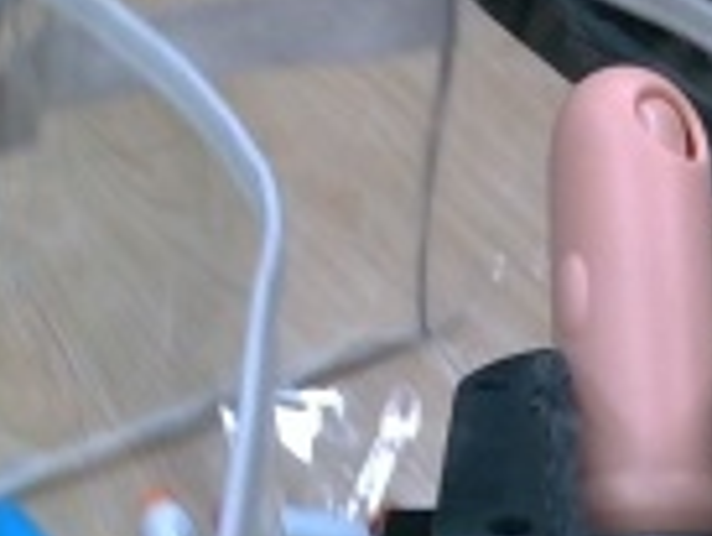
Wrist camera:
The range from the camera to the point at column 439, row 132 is 42.1 centimeters.
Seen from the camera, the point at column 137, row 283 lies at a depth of 49.5 centimeters.
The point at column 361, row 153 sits 58.0 centimeters from the camera.
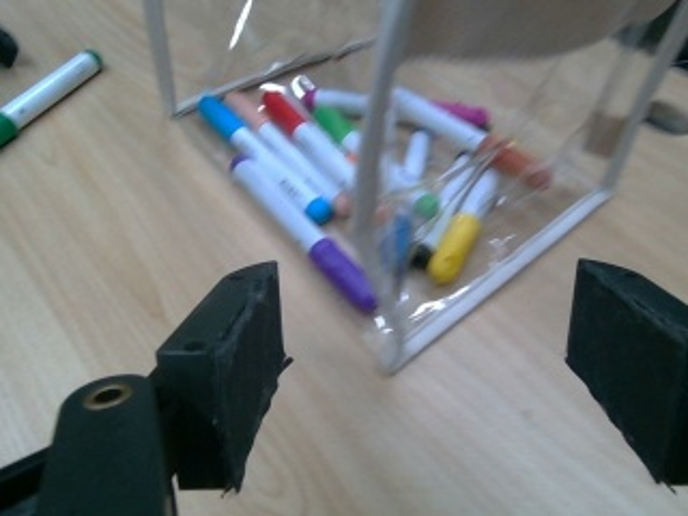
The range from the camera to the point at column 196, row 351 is 6.7 centimeters.
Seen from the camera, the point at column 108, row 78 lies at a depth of 36.6 centimeters.
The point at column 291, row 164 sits 29.2 centimeters from the camera.
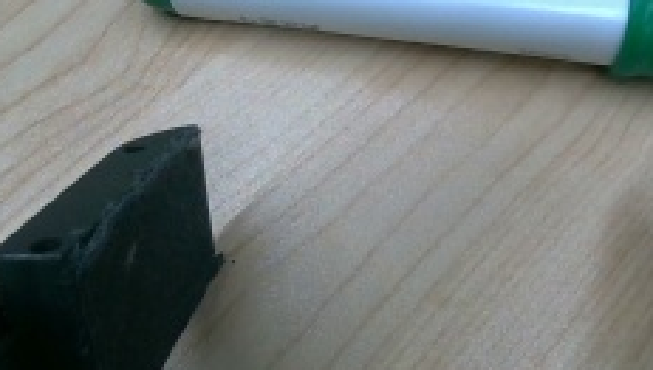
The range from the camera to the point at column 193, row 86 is 11.8 centimeters.
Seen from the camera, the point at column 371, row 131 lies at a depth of 11.0 centimeters.
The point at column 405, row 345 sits 9.4 centimeters from the camera.
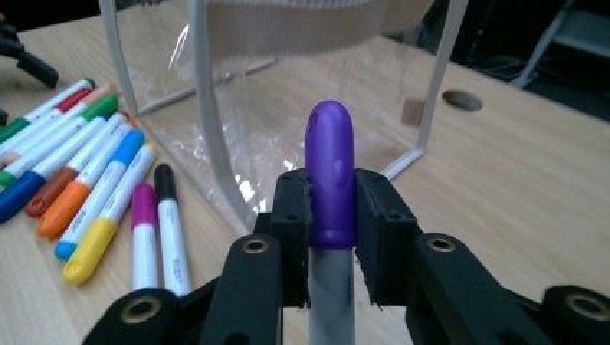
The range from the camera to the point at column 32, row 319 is 19.3 centimeters.
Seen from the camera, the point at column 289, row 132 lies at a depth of 33.0 centimeters.
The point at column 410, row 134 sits 33.0 centimeters from the camera.
